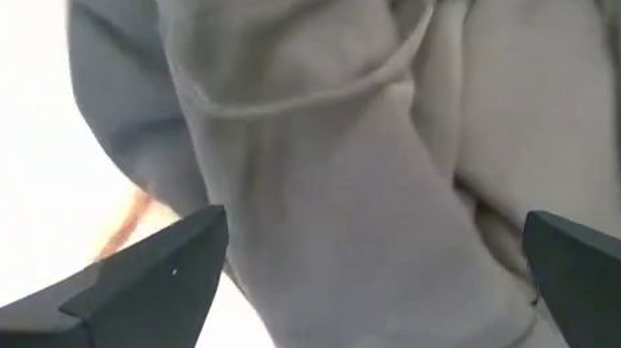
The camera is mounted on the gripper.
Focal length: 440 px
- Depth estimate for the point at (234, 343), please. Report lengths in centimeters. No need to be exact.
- Roughly 17 centimeters.
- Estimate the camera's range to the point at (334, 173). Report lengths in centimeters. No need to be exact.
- Maybe 13 centimeters.
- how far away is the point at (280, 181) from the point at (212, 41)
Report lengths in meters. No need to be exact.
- roughly 0.04 meters
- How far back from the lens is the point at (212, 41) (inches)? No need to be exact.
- Approximately 5 inches.
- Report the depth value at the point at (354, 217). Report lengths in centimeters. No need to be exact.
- The depth is 13 centimeters.
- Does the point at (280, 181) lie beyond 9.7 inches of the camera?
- no
